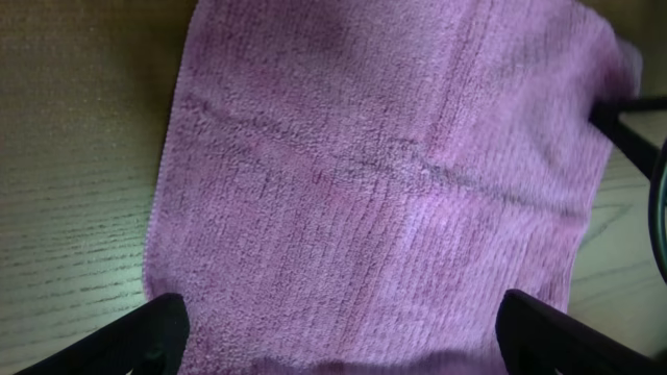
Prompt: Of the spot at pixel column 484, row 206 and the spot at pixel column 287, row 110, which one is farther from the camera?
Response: the spot at pixel column 484, row 206

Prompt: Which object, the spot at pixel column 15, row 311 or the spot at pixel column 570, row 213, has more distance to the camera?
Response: the spot at pixel column 570, row 213

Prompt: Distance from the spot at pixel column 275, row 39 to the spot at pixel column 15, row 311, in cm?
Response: around 17.6 cm

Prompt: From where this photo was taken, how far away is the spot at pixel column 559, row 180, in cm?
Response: around 25.2 cm

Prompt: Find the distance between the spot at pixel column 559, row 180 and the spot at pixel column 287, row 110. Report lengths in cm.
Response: around 21.1 cm

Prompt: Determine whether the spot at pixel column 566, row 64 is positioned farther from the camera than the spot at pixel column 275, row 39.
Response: yes

